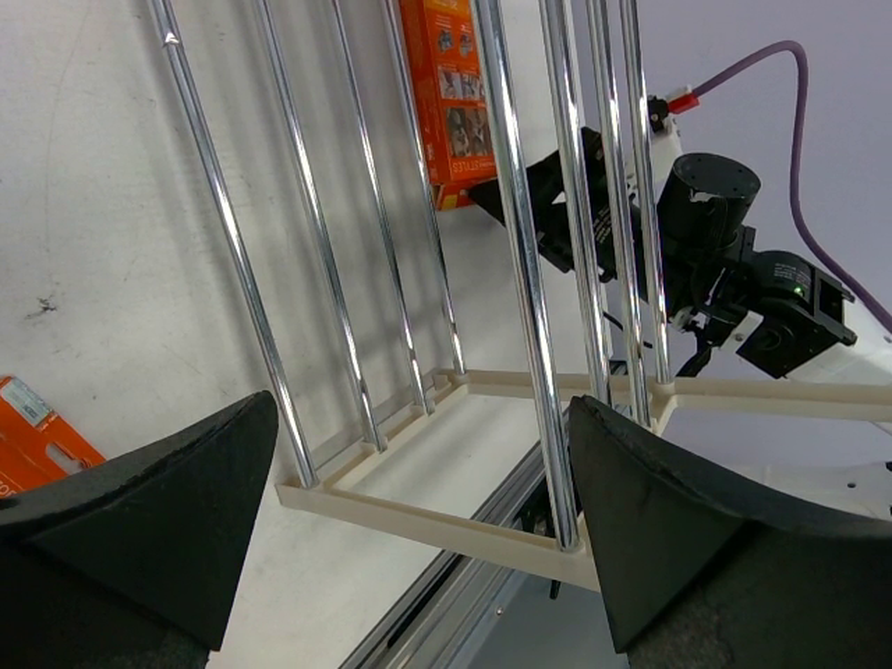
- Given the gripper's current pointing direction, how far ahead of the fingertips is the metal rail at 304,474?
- ~6.0cm.
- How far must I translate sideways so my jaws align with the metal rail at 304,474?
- 7.7cm left.
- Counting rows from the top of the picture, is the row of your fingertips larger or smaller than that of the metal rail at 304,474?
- Smaller.
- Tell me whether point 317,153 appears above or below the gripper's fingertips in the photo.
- Above.
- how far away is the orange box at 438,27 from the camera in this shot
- ~43.2cm.
